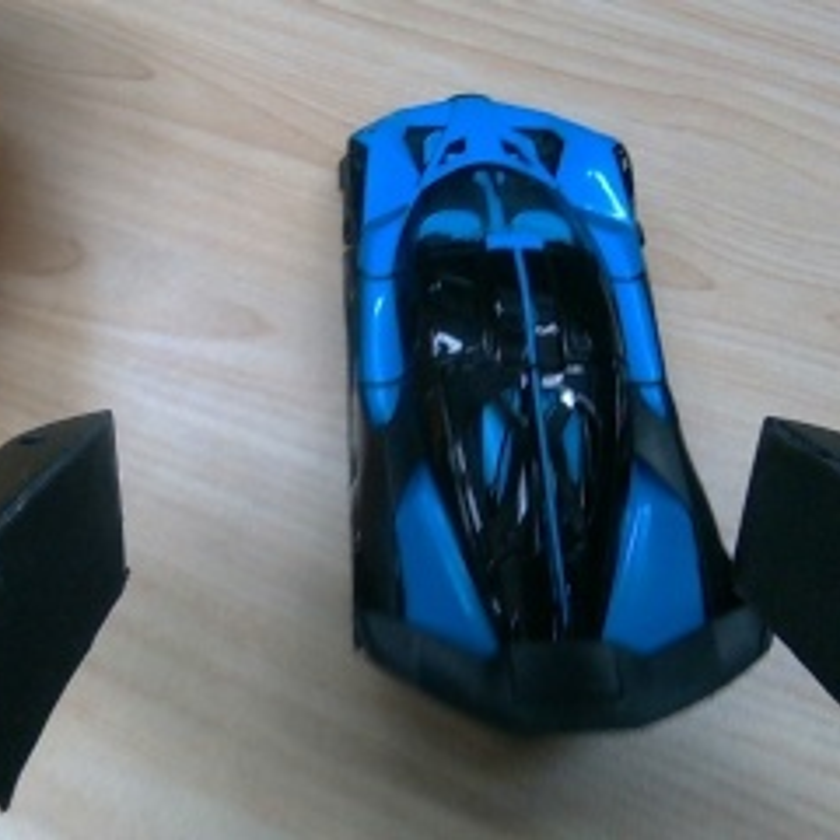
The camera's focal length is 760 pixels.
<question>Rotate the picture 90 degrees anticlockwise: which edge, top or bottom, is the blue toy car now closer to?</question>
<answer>Top</answer>
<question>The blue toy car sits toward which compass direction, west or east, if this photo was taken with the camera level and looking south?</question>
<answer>West</answer>
